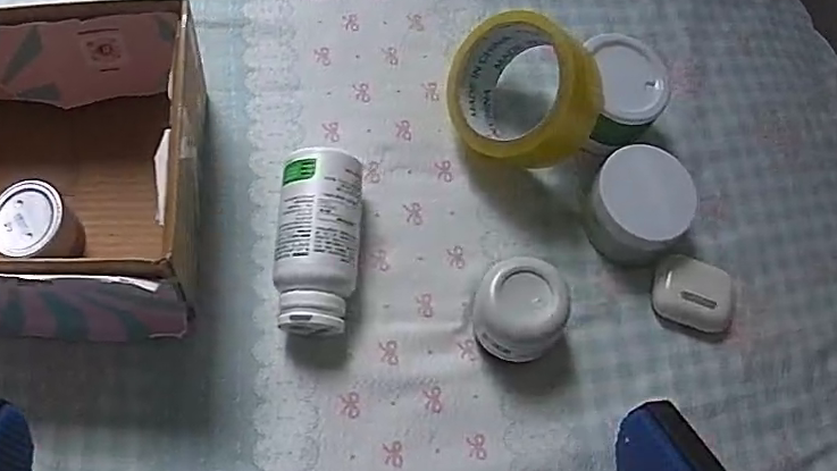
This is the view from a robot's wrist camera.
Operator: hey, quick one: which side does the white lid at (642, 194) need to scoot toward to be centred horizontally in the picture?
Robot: Left.
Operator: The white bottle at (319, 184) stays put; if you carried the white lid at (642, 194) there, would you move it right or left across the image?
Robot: Left.
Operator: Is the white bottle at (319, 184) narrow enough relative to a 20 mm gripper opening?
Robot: No.
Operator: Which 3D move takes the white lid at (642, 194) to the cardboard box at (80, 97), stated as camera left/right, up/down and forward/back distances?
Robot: 367 mm left, 69 mm up, 56 mm forward.
